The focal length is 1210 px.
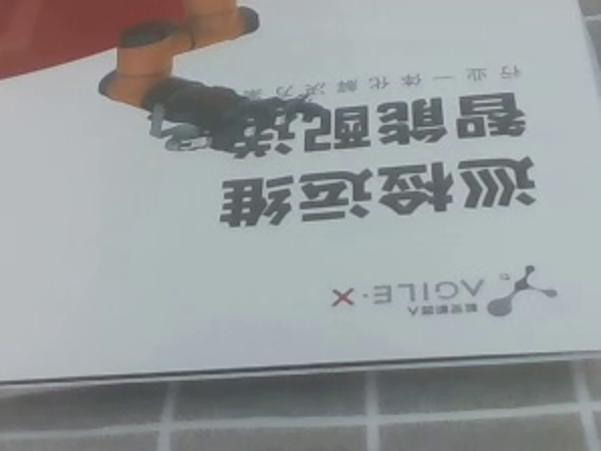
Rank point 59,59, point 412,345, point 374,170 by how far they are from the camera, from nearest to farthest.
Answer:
point 412,345 → point 374,170 → point 59,59

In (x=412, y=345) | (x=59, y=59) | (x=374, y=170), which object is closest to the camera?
(x=412, y=345)

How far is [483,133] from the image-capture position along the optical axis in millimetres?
309

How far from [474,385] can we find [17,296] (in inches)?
4.30

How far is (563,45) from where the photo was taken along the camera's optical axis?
33.3 cm

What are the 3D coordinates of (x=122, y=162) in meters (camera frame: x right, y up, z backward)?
(-0.047, 0.017, -0.319)

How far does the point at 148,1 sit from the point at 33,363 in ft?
0.467

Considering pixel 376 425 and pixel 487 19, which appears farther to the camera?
pixel 487 19

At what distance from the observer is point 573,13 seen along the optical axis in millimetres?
344

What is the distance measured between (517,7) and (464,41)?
2.1cm

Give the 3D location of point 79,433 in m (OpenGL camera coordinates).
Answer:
(-0.051, -0.049, -0.283)

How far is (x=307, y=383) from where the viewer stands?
284mm

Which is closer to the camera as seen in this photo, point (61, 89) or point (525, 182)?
point (525, 182)

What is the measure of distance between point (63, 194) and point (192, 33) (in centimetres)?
7.2

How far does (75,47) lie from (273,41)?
0.058 m

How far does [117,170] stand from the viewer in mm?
318

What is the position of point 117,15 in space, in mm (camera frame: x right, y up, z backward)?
(-55, 63, -370)

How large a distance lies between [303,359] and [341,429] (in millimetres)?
23

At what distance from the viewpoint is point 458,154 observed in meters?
0.305

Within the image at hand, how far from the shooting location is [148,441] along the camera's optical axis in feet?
0.917

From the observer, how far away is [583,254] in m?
0.273

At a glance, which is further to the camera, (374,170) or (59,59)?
(59,59)

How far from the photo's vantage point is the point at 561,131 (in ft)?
1.004
